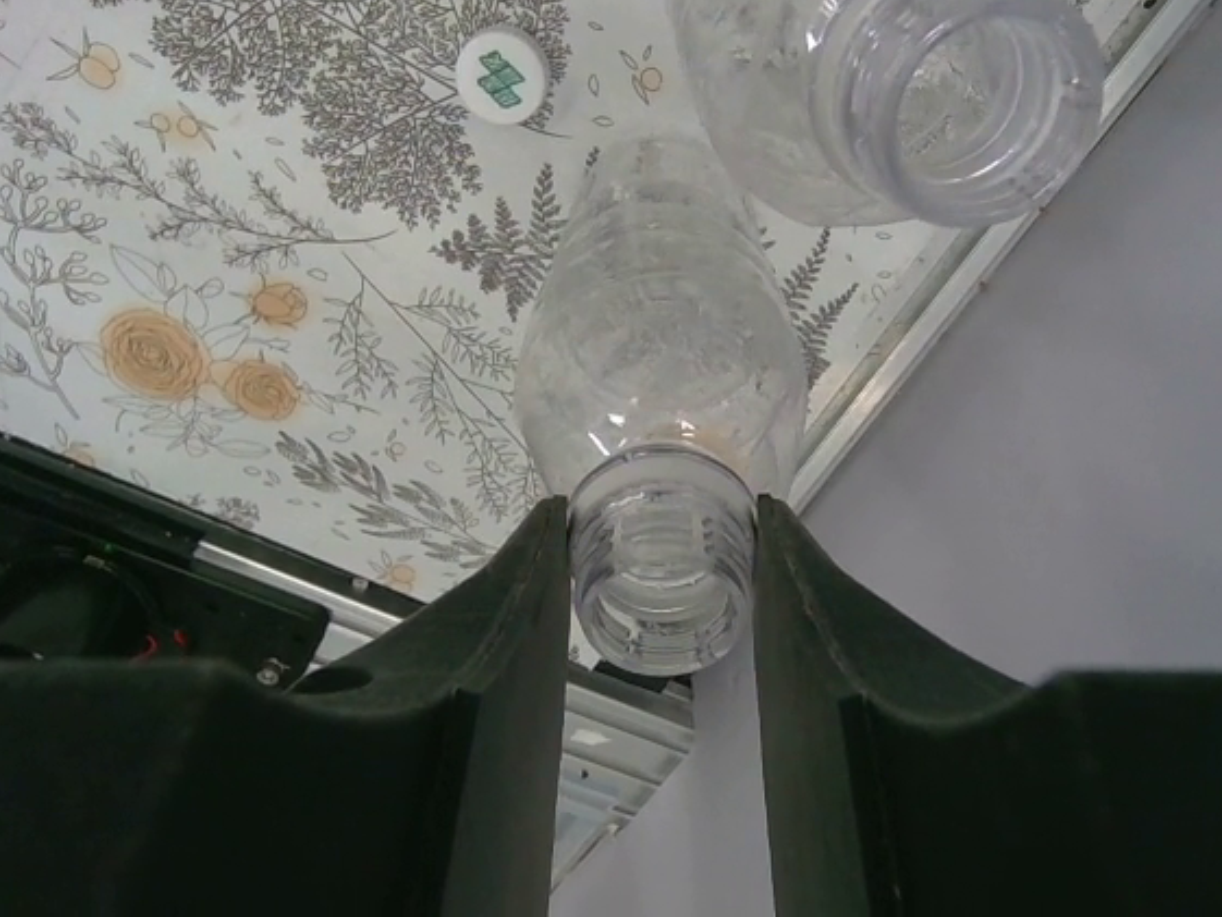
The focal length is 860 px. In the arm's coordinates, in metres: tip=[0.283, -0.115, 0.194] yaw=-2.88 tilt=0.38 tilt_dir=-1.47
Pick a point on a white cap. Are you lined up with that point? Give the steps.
White cap: pixel (504, 68)
Where the gripper would land: (668, 513)
Offset right in the image ~ -0.043 m
Offset up in the image ~ 0.053 m
Image right, in the arm's axes = (cos(yaw), sin(yaw)) = (cos(-2.88), sin(-2.88)) = (-0.966, -0.259)
Image up, in the arm's axes = (-sin(yaw), cos(yaw)) = (0.259, -0.966)
Move = offset right * image right + offset up * image up = -0.043 * (-0.966, -0.259) + 0.053 * (0.259, -0.966) = (0.055, -0.040) m
Goal = tip + move = (0.283, -0.115) + (0.055, -0.040) = (0.338, -0.155) m
Distance to move = sqrt(0.055**2 + (-0.040)**2) = 0.068 m
Lined up (within 0.02 m)? 0.068 >= 0.02, so no
